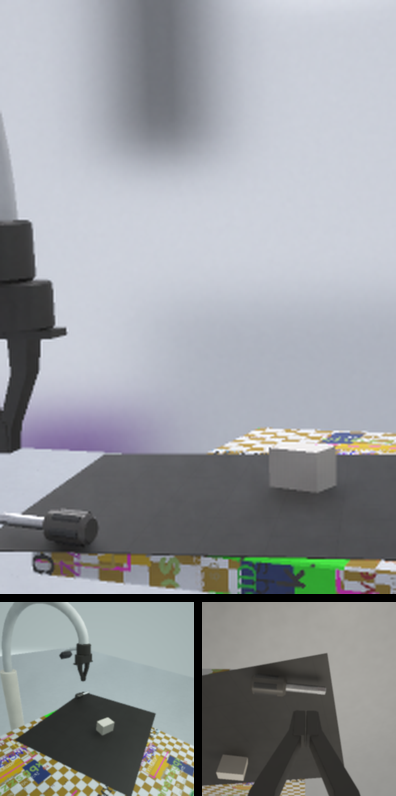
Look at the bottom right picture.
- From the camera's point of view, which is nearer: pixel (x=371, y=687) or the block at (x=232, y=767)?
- The block at (x=232, y=767) is closest.
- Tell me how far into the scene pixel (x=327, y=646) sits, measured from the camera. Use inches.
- Roughly 46.8 inches.
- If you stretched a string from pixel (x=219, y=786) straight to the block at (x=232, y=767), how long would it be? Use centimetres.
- Straight line: 24.6 centimetres.
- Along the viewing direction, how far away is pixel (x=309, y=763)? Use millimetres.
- Approximately 396 millimetres.
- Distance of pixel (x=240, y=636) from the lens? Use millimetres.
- About 1175 millimetres from the camera.
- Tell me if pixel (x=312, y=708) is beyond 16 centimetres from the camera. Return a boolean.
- True
